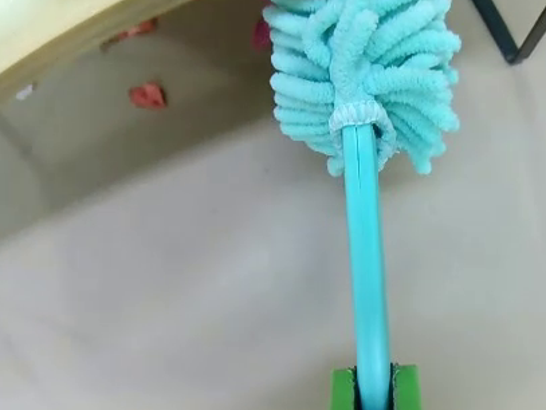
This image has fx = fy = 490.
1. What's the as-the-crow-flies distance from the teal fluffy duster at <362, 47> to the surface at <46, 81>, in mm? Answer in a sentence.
Measured in 3D, the distance from the teal fluffy duster at <362, 47> to the surface at <46, 81> is 270 millimetres.
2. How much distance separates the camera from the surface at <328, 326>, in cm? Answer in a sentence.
The range from the camera to the surface at <328, 326> is 25.3 centimetres.
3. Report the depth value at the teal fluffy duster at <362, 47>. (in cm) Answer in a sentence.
The teal fluffy duster at <362, 47> has a depth from the camera of 13.0 centimetres.
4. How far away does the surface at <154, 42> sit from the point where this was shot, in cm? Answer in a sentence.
The range from the camera to the surface at <154, 42> is 30.6 centimetres.
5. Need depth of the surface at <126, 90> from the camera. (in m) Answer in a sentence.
The distance between the lens and the surface at <126, 90> is 0.303 metres.
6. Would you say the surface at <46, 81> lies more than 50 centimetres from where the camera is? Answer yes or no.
no
